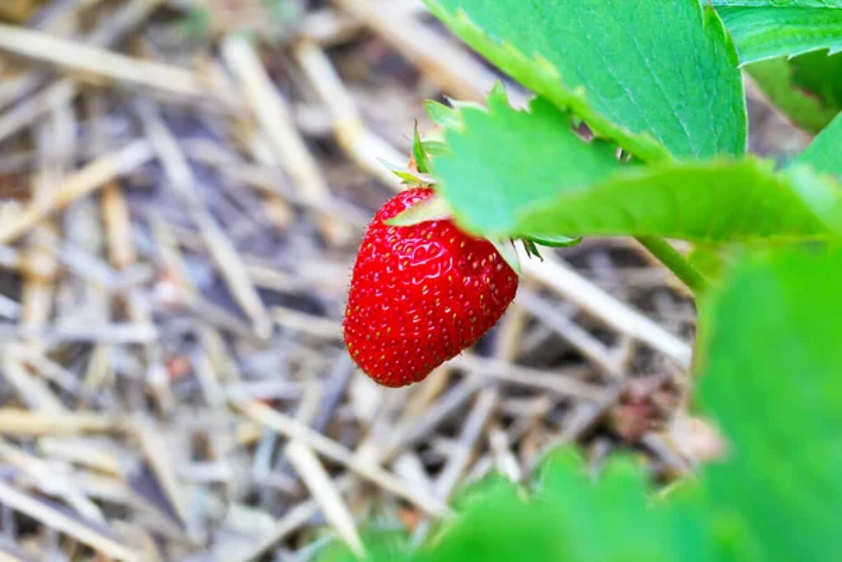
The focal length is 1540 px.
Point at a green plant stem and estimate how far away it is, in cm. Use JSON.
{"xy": [675, 263], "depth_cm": 25.2}
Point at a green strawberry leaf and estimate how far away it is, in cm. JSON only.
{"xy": [612, 190], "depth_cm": 19.6}
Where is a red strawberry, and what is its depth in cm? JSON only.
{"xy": [421, 294], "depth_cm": 26.7}
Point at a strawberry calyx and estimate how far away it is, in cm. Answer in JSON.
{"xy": [444, 208], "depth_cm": 26.1}
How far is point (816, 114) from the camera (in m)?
0.326
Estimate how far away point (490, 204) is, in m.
0.200
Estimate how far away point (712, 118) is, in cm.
24.4
